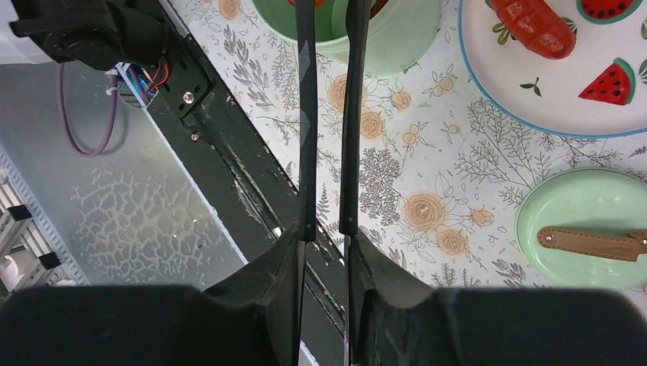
<question>What's the z-distance of point x=233, y=150 from the camera?
a. 199 mm
b. 866 mm
c. 96 mm
d. 416 mm</question>
<answer>d</answer>
<question>how about point x=366, y=274, is it farther than 200 mm from the camera
a. Yes
b. No</question>
<answer>b</answer>
<question>From where the camera stands, is point x=506, y=118 or point x=321, y=197 closer?
a. point x=321, y=197
b. point x=506, y=118</question>
<answer>b</answer>
<question>Who's closer to the camera, point x=544, y=110 or point x=500, y=349?
a. point x=544, y=110
b. point x=500, y=349</question>
<answer>b</answer>
<question>Measure point x=500, y=349 to point x=233, y=150, straight line.
a. 413 mm
b. 629 mm</question>
<answer>a</answer>
<question>Guess how far point x=488, y=27 is from the lens.
a. 432 mm
b. 279 mm
c. 1039 mm
d. 670 mm</question>
<answer>b</answer>
